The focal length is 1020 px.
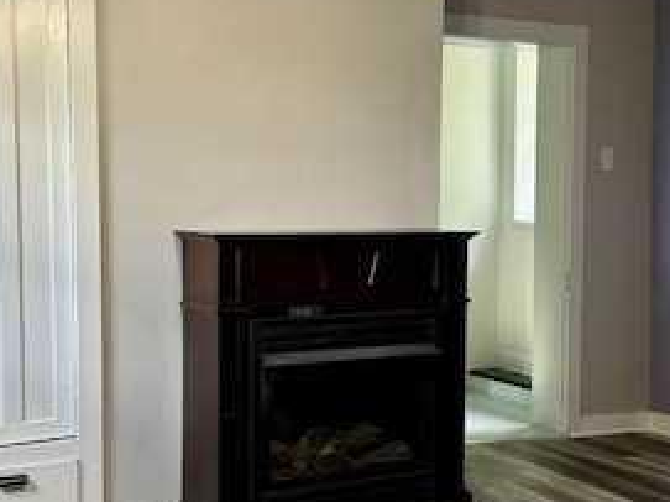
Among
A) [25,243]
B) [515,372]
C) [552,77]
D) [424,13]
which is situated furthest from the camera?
[515,372]

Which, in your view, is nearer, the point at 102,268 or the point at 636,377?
the point at 102,268

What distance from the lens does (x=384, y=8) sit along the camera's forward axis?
4109 mm

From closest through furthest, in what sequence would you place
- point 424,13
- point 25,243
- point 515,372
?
1. point 25,243
2. point 424,13
3. point 515,372

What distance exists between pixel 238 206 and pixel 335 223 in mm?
408

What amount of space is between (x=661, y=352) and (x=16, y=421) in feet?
11.3

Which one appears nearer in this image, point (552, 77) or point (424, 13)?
point (424, 13)

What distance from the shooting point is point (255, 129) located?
3.89 metres

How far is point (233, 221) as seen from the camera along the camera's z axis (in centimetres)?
386

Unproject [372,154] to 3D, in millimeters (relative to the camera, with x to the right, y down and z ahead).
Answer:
(152, -386, 4124)

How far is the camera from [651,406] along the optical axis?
553 cm

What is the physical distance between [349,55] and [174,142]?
800 mm

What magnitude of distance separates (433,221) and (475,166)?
2421 mm

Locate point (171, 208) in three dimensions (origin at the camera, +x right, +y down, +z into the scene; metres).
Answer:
(-0.59, -0.15, 3.77)

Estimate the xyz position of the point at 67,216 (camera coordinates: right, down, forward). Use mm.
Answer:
(-919, -117, 3579)

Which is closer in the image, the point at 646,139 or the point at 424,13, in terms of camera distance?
the point at 424,13

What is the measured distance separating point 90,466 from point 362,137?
1624 mm

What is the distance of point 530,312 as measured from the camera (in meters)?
6.43

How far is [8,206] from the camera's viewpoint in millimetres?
3491

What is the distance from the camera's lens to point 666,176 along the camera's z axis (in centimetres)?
545

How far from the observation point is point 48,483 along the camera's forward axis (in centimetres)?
358

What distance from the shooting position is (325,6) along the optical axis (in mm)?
3994

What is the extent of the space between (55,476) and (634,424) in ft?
10.6
